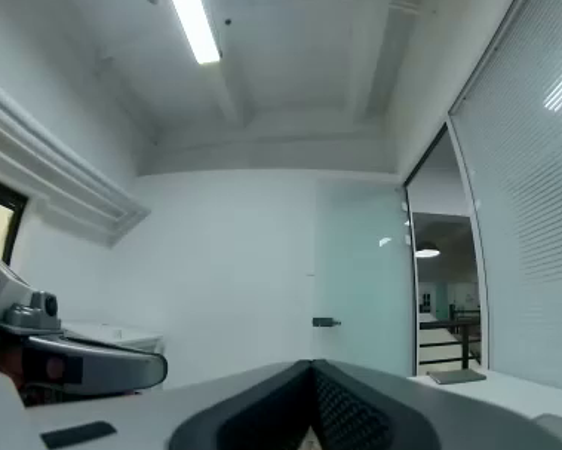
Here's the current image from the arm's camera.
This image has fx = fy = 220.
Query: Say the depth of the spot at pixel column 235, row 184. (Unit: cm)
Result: 222 cm.
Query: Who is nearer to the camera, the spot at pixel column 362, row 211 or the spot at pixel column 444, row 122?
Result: The spot at pixel column 444, row 122 is nearer the lens.
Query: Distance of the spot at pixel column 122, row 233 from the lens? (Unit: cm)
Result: Around 221 cm.
